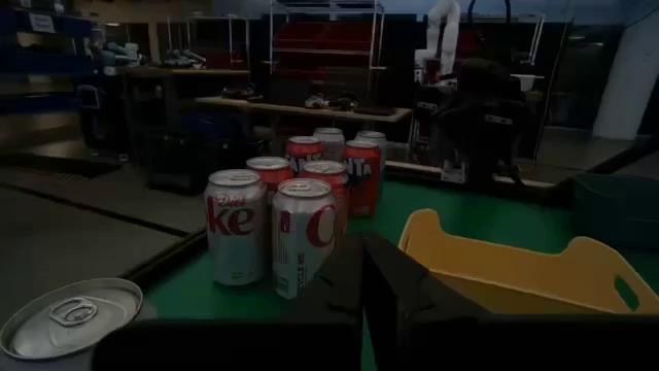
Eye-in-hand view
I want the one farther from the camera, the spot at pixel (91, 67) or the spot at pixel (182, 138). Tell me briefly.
The spot at pixel (91, 67), it's more distant.
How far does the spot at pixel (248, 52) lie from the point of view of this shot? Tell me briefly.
It's roughly 440 cm from the lens.
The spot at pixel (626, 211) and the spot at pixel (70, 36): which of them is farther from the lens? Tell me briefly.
The spot at pixel (70, 36), by depth.
